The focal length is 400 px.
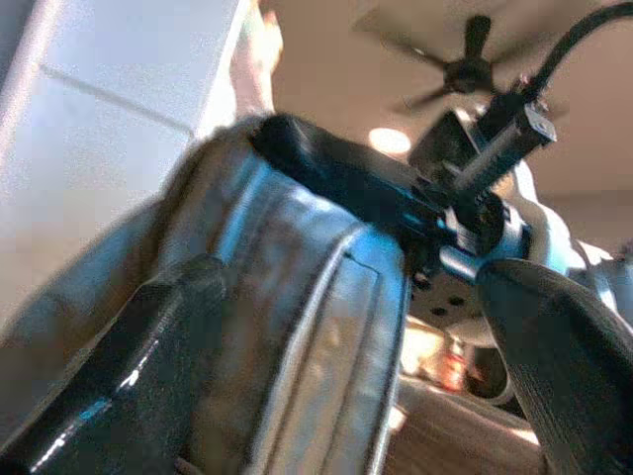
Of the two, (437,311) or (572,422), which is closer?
(572,422)

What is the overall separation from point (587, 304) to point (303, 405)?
6.7 cm

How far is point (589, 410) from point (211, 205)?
10.0cm

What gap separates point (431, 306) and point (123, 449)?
0.380ft

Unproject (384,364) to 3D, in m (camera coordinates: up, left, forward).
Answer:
(-0.036, -0.018, 0.112)

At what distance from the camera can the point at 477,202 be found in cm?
15.0

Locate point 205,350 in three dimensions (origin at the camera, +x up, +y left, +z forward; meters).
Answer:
(-0.024, 0.025, 0.086)

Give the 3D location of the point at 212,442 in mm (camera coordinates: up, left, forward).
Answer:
(-47, 25, 92)

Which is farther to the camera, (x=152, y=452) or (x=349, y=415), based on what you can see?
(x=349, y=415)

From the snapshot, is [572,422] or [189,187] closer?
[572,422]

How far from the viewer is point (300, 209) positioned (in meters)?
0.12

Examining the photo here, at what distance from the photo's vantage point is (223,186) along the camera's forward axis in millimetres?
120

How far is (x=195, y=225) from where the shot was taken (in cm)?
11.8

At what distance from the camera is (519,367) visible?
82 millimetres

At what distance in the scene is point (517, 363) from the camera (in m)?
0.08

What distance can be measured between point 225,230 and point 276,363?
40 mm

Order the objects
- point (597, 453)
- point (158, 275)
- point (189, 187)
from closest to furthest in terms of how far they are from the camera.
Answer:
point (597, 453), point (158, 275), point (189, 187)

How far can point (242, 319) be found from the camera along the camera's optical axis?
105 mm

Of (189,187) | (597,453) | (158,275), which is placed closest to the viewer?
(597,453)

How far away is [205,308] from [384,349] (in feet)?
0.18

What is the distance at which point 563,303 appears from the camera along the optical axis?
7.2 centimetres

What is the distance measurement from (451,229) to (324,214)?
0.150 ft

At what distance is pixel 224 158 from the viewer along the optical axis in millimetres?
124
